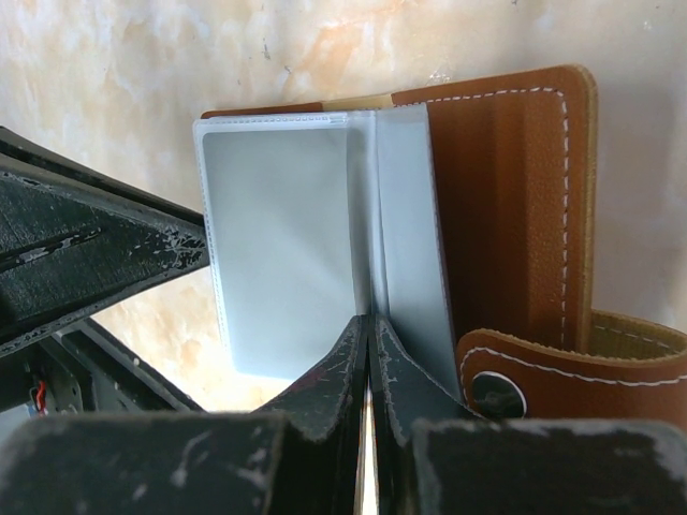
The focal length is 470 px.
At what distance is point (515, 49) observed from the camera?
0.108 meters

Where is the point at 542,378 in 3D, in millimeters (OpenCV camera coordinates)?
(35, 22, 80)

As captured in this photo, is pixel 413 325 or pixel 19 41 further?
pixel 19 41

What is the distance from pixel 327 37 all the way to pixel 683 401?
131mm

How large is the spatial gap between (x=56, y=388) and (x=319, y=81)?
34.5cm

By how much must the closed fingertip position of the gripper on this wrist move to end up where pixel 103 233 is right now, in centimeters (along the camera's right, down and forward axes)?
(-8.5, -2.9, 0.5)

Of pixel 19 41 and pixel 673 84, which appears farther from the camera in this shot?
pixel 19 41

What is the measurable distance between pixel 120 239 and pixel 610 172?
0.144 m

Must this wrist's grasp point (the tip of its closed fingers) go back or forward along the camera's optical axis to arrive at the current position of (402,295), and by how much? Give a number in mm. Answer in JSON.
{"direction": "back", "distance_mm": 23}

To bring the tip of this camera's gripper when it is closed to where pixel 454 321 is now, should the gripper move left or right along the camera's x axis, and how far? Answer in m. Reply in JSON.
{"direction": "right", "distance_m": 0.020}

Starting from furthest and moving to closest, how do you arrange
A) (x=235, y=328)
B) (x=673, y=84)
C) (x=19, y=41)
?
(x=19, y=41) → (x=235, y=328) → (x=673, y=84)

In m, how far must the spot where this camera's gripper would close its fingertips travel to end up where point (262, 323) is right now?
0.038

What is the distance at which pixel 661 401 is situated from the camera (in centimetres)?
7.2

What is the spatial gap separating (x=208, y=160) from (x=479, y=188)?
0.288 feet

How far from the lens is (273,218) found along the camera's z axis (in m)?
0.148

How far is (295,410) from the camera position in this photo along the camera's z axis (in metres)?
0.077

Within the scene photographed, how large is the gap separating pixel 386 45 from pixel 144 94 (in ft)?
0.443

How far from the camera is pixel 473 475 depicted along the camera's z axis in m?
0.030

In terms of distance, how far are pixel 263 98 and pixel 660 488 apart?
0.164m

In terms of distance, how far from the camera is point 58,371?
361 mm

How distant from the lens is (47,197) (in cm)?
14.6

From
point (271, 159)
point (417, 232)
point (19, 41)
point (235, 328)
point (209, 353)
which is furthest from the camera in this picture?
point (19, 41)

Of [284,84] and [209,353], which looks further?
[209,353]

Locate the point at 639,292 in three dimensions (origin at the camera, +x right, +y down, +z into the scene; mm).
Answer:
(68, 8, 101)

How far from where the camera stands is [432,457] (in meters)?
0.031

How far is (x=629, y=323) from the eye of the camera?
0.090 m

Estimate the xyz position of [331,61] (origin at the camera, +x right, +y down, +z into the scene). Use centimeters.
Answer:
(-0.4, -6.1, 14.4)
